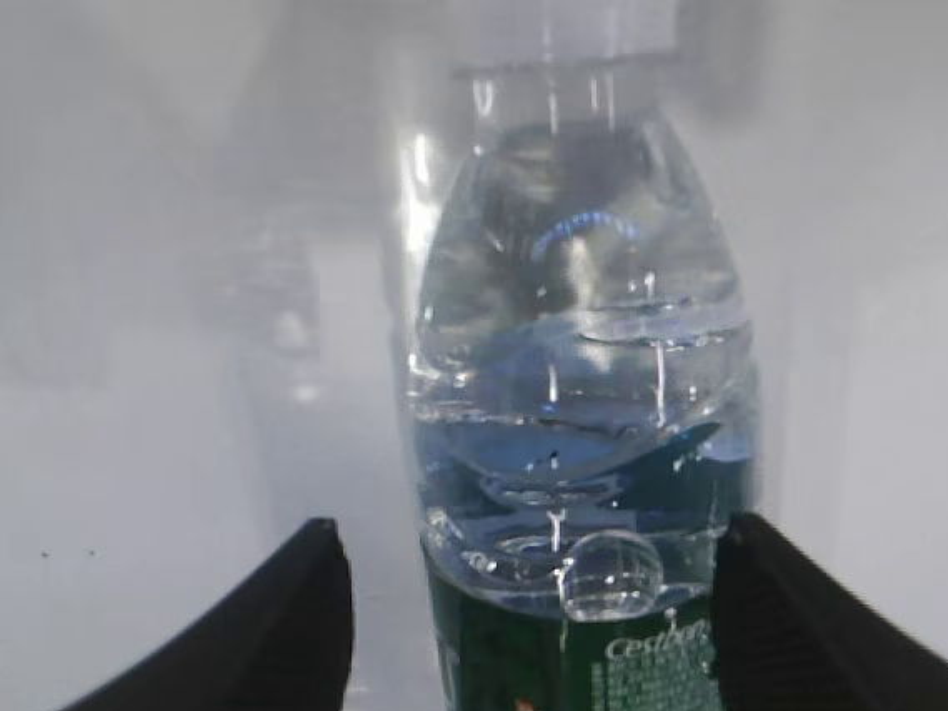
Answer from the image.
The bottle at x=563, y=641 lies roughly 19 mm from the fingertips.
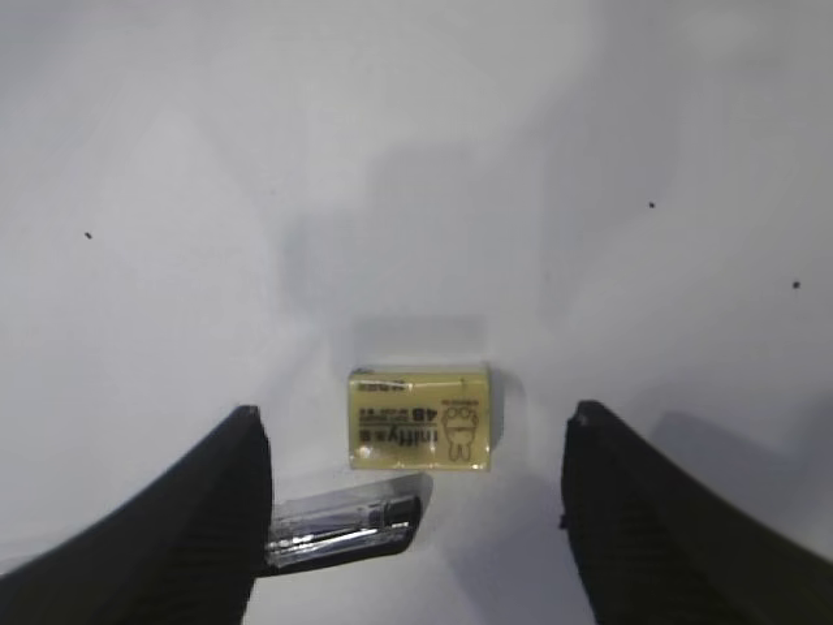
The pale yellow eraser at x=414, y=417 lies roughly 21 mm from the fingertips.
